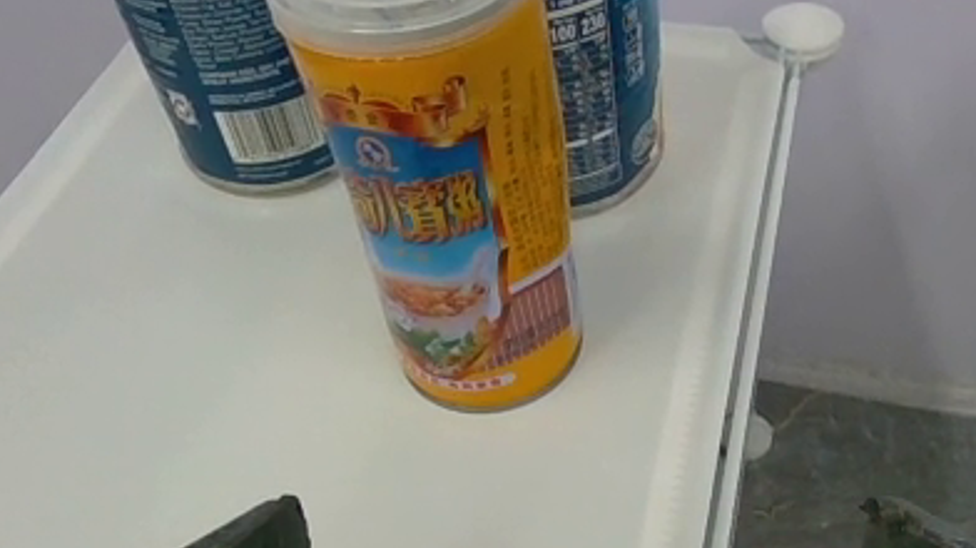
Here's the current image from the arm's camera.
**Question:** Tap the blue cans seen at (207, 1) on its right side, camera view. Does the blue cans seen at (207, 1) end up closer or farther, relative to the orange can seen at (434, 143)?
**Answer:** farther

**Question:** If the gripper needs to retreat from the blue cans seen at (207, 1), does it go left or right from the camera's viewpoint?
**Answer:** right

